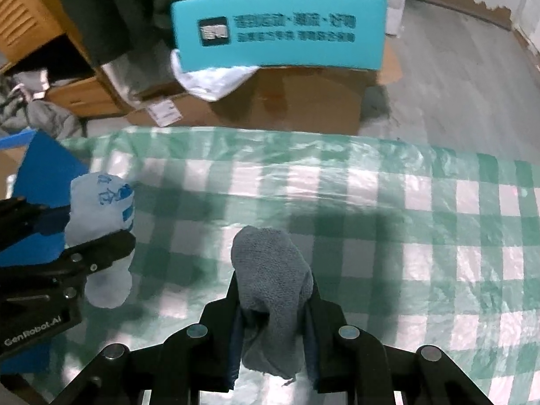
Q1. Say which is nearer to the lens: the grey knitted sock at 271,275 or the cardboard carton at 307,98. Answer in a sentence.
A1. Looking at the grey knitted sock at 271,275 and the cardboard carton at 307,98, what sits nearer the lens is the grey knitted sock.

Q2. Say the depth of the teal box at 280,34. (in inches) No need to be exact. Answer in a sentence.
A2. The camera sees the teal box at 280,34 at a depth of 14 inches.

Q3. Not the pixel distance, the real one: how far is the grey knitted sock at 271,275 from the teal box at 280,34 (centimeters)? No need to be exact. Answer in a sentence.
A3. As the crow flies, the grey knitted sock at 271,275 to the teal box at 280,34 is 40 centimeters.

